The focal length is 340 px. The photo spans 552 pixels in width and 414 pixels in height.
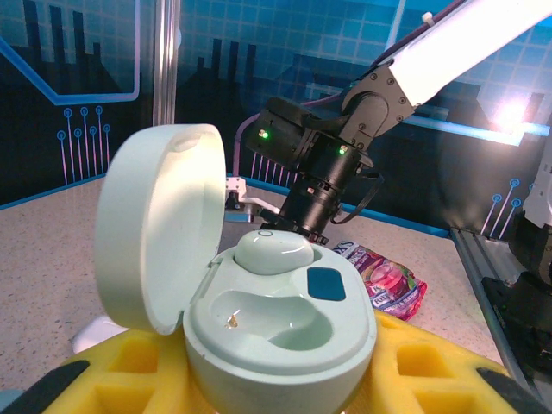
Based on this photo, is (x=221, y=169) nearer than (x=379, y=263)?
Yes

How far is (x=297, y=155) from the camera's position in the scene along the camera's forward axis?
1.209ft

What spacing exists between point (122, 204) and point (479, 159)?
77.1cm

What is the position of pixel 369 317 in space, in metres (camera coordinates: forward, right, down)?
(0.069, 0.019, 0.023)

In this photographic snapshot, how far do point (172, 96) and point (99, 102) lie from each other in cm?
19.9

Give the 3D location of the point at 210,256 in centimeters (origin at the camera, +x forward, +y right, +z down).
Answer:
(9.1, -1.8, 1.4)

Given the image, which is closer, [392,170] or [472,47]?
[472,47]

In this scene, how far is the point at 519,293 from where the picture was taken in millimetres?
424

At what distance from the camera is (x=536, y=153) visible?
643 mm

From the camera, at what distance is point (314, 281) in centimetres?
7.5

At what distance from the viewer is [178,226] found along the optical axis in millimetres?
79

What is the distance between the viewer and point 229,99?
80.2 cm

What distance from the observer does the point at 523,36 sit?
0.594m

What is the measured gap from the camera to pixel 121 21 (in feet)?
2.197

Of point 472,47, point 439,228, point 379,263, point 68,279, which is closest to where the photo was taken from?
point 472,47

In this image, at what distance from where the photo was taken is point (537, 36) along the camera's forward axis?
23.16 inches

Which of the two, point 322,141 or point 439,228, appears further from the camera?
point 439,228

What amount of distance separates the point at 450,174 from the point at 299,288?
733mm

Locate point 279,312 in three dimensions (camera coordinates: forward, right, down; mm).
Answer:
(68, 1, 22)

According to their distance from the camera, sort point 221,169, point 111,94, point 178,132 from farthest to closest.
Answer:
1. point 111,94
2. point 221,169
3. point 178,132

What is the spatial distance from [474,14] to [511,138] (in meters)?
0.444

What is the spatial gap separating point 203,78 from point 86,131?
29.3 cm
